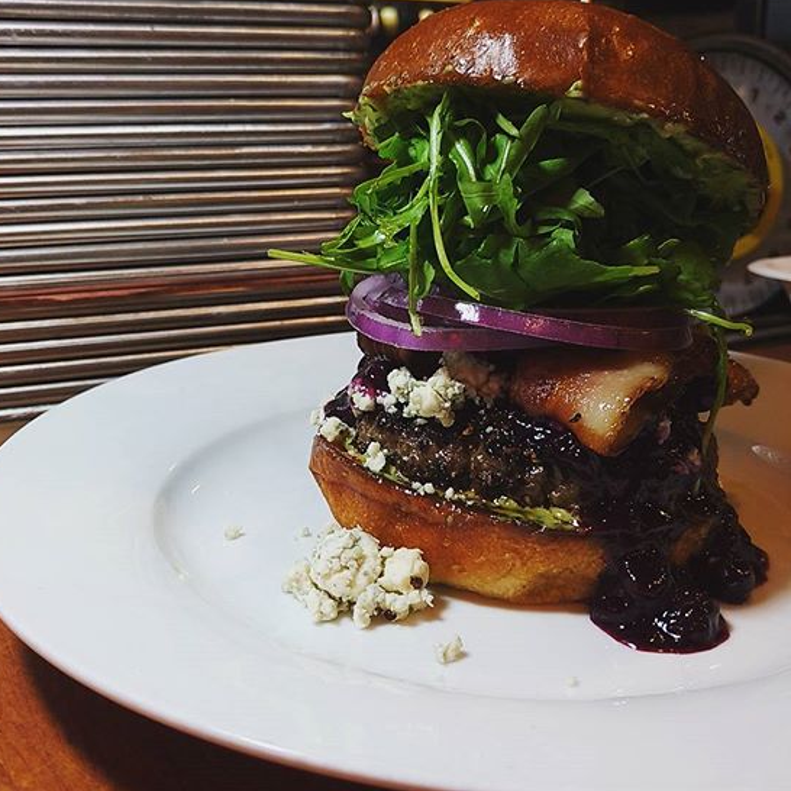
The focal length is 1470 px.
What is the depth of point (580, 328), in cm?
38.3
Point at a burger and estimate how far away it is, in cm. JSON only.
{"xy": [548, 317], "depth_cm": 38.6}
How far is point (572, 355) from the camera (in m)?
0.390
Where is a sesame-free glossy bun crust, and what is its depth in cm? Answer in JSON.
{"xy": [572, 60], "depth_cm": 36.9}
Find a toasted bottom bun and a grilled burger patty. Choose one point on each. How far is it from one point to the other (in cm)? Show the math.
Toasted bottom bun: at (470, 538), depth: about 38.5 cm
Grilled burger patty: at (539, 457), depth: about 38.7 cm
Gap across the image: about 2.8 cm
Depth gap = 38.7 - 38.5 = 0.2 cm
Straight-line distance = sqrt(gap across the image^2 + depth gap^2) = sqrt(2.8^2 + 0.2^2) = 2.8 cm
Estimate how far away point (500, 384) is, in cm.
40.1
